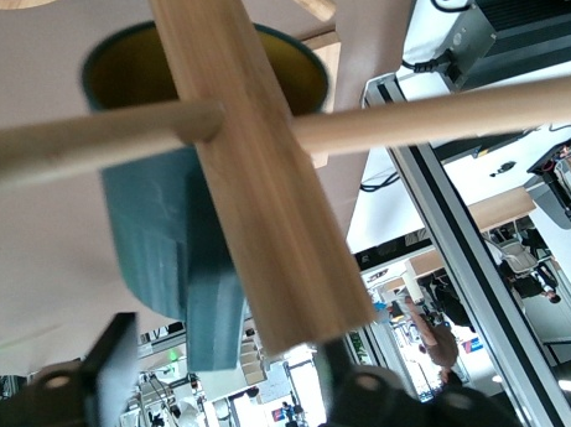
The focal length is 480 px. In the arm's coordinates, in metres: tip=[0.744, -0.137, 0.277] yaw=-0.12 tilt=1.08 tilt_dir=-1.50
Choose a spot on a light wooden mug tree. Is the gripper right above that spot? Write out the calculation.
Light wooden mug tree: pixel (294, 261)
Going straight down, the gripper lands at: (223, 347)
Offset right in the image ≈ 0.022 m
Offset up in the image ≈ 0.083 m
Image right, in the arm's axes = (cos(yaw), sin(yaw)) = (cos(-0.12), sin(-0.12)) = (0.993, -0.120)
Image up, in the arm's axes = (-sin(yaw), cos(yaw)) = (0.120, 0.993)
Move = offset right × image right + offset up × image up = 0.022 × (0.993, -0.120) + 0.083 × (0.120, 0.993) = (0.032, 0.080) m
Goal = tip + move = (0.744, -0.137) + (0.032, 0.080) = (0.776, -0.057) m
Length of the move = √(0.032² + 0.080²) = 0.086 m
Lined up (within 0.02 m)? 0.086 ≥ 0.02, so no
